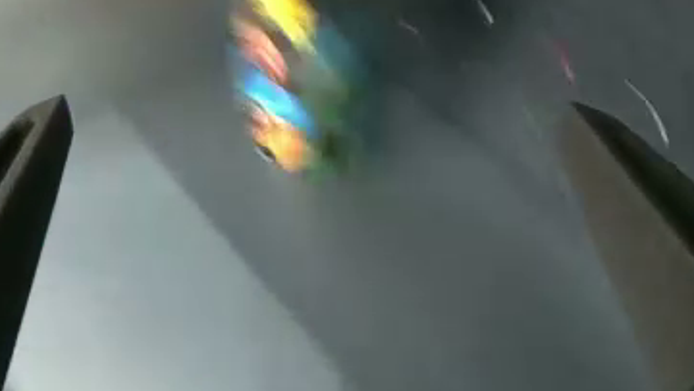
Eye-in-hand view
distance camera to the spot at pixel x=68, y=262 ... 34.3 cm
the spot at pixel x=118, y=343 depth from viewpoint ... 32.4 cm
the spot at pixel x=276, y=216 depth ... 36.9 cm
